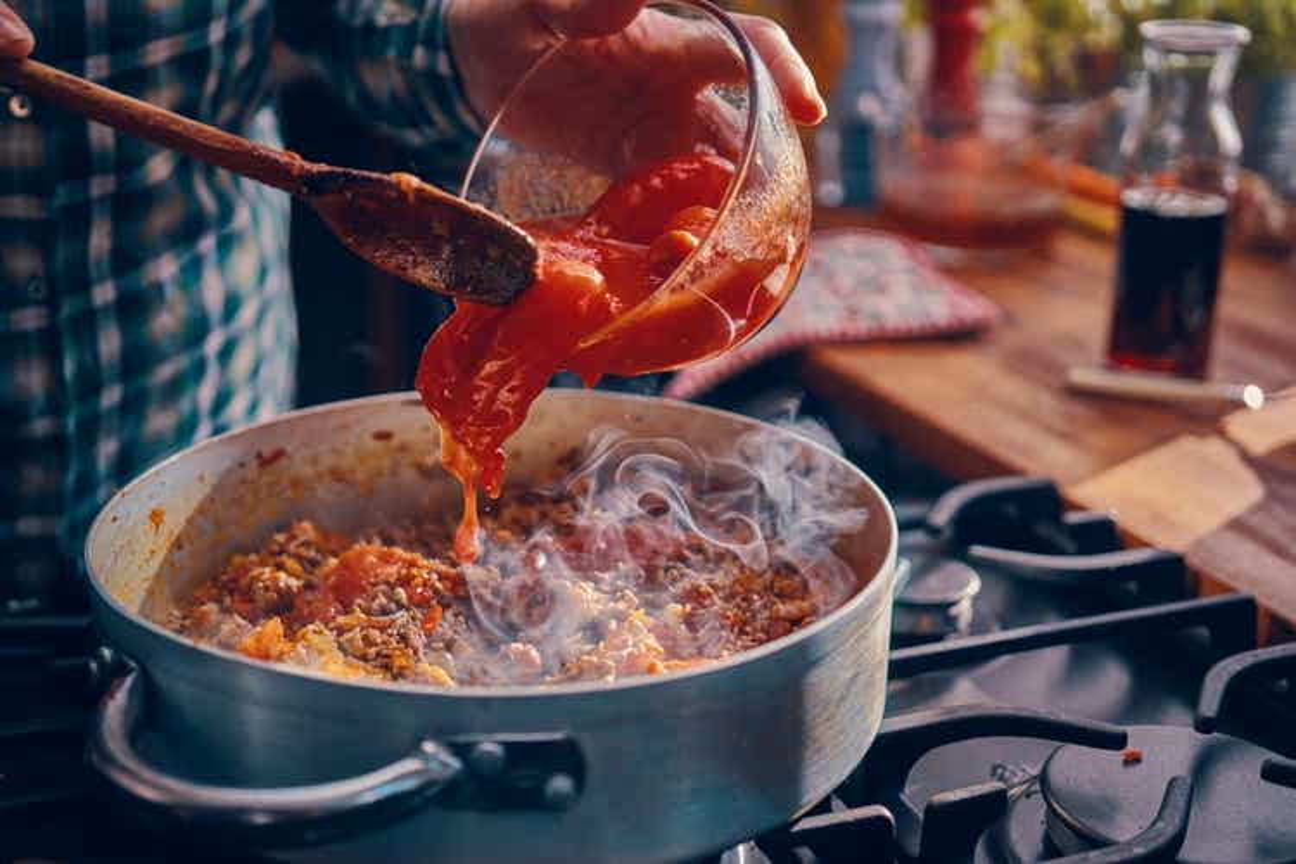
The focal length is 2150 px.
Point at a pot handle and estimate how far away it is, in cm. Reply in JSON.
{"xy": [343, 797], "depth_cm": 65.9}
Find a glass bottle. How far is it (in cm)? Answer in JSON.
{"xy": [1177, 197], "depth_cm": 117.7}
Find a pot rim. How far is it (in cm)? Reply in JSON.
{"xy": [498, 692], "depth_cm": 67.7}
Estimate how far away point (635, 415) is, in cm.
93.0
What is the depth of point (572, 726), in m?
0.679
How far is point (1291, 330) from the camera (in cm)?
125.8
